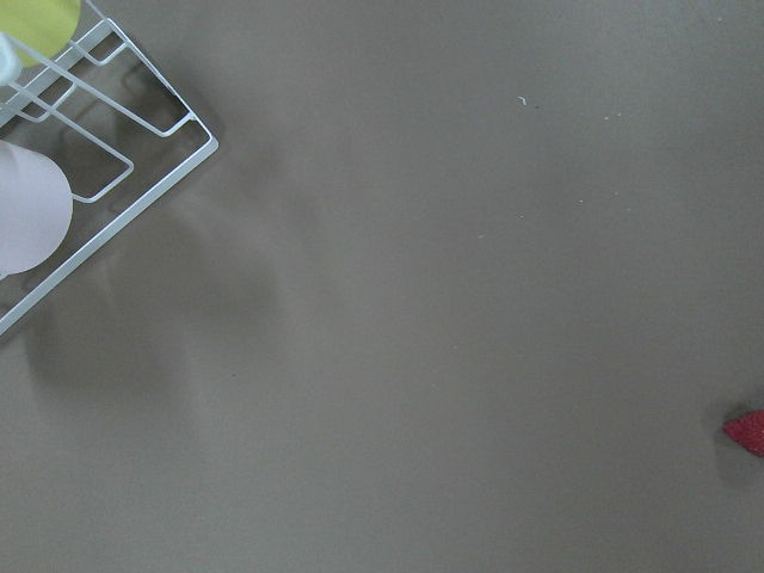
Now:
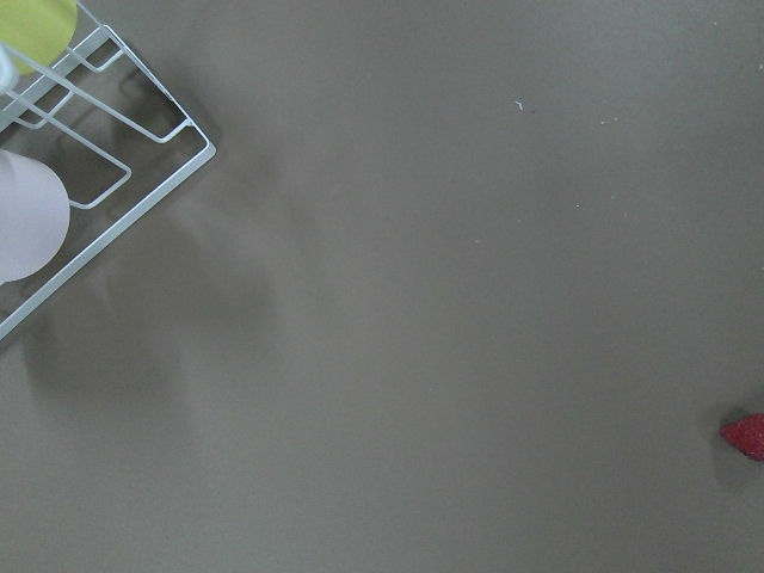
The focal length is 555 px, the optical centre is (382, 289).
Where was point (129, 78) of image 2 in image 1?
[132, 71]
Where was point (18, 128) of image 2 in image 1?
[21, 121]
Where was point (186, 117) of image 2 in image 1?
[189, 111]
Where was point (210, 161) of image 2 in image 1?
[213, 155]
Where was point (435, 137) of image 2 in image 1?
[438, 132]
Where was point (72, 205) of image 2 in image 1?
[74, 199]
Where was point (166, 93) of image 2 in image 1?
[169, 87]
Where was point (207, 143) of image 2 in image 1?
[209, 137]
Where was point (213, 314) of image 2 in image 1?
[215, 308]
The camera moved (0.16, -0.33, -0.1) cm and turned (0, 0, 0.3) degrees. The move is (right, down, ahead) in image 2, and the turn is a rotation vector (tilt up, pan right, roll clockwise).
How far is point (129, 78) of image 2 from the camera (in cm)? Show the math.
In image 1: (132, 71)
Lens distortion: small
Without the rotation = (132, 71) rotated by (0, 0, -0.3) degrees = (131, 72)
Shift in y = 72 - 78 = -6 px, too small to triangulate
Estimated depth ≈ 43.0 cm
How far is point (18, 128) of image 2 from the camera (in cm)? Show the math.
In image 1: (21, 121)
Lens distortion: small
Without the rotation = (21, 121) rotated by (0, 0, -0.3) degrees = (20, 123)
Shift in y = 123 - 128 = -5 px, too small to triangulate
Estimated depth ≈ 43.1 cm
